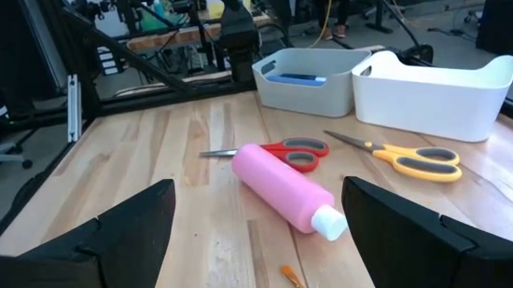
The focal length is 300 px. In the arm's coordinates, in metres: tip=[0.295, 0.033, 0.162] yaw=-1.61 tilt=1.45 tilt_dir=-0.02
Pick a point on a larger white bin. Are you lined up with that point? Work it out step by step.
Larger white bin: pixel (436, 102)
Spot straight below the gripper: below the picture
Gap right in the picture ≈ 0.239 m
Gap up in the picture ≈ 0.293 m
Picture right, in the arm's axes = (cos(yaw), sin(yaw)) = (cos(-1.61), sin(-1.61)) = (-0.039, -0.999)
Picture up, in the arm's axes = (-sin(yaw), cos(yaw)) = (0.999, -0.039)
Move = gap right · picture right + gap up · picture up = 0.239 · (-0.039, -0.999) + 0.293 · (0.999, -0.039) = (0.283, -0.250) m
Target = tip + move = (0.295, 0.033) + (0.283, -0.250) = (0.578, -0.217) m
Distance to move = √(0.283² + (-0.250)²) = 0.378 m
Lined up (within 0.02 m)? 0.378 ≥ 0.02, so no
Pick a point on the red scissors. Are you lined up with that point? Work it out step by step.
Red scissors: pixel (299, 151)
Spot straight below the gripper: below the picture
Gap right in the picture ≈ 0.050 m
Gap up in the picture ≈ 0.291 m
Picture right, in the arm's axes = (cos(yaw), sin(yaw)) = (cos(-1.61), sin(-1.61)) = (-0.039, -0.999)
Picture up, in the arm's axes = (-sin(yaw), cos(yaw)) = (0.999, -0.039)
Move = gap right · picture right + gap up · picture up = 0.050 · (-0.039, -0.999) + 0.291 · (0.999, -0.039) = (0.289, -0.061) m
Target = tip + move = (0.295, 0.033) + (0.289, -0.061) = (0.584, -0.028) m
Distance to move = √(0.289² + (-0.061)²) = 0.295 m
Lined up (within 0.02 m)? 0.295 ≥ 0.02, so no
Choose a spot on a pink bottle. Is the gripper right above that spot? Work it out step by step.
Pink bottle: pixel (293, 195)
Spot straight below the gripper: below the picture
Gap right in the picture ≈ 0.022 m
Gap up in the picture ≈ 0.159 m
Picture right, in the arm's axes = (cos(yaw), sin(yaw)) = (cos(-1.61), sin(-1.61)) = (-0.039, -0.999)
Picture up, in the arm's axes = (-sin(yaw), cos(yaw)) = (0.999, -0.039)
Move = gap right · picture right + gap up · picture up = 0.022 · (-0.039, -0.999) + 0.159 · (0.999, -0.039) = (0.158, -0.028) m
Target = tip + move = (0.295, 0.033) + (0.158, -0.028) = (0.453, 0.005) m
Distance to move = √(0.158² + (-0.028)²) = 0.160 m
Lined up (within 0.02 m)? 0.160 ≥ 0.02, so no
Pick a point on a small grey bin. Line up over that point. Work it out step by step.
Small grey bin: pixel (325, 100)
Spot straight below the gripper: below the picture
Gap right in the picture ≈ 0.115 m
Gap up in the picture ≈ 0.400 m
Picture right, in the arm's axes = (cos(yaw), sin(yaw)) = (cos(-1.61), sin(-1.61)) = (-0.039, -0.999)
Picture up, in the arm's axes = (-sin(yaw), cos(yaw)) = (0.999, -0.039)
Move = gap right · picture right + gap up · picture up = 0.115 · (-0.039, -0.999) + 0.400 · (0.999, -0.039) = (0.395, -0.130) m
Target = tip + move = (0.295, 0.033) + (0.395, -0.130) = (0.690, -0.097) m
Distance to move = √(0.395² + (-0.130)²) = 0.416 m
Lined up already (within 0.02 m)? 0.416 ≥ 0.02, so no
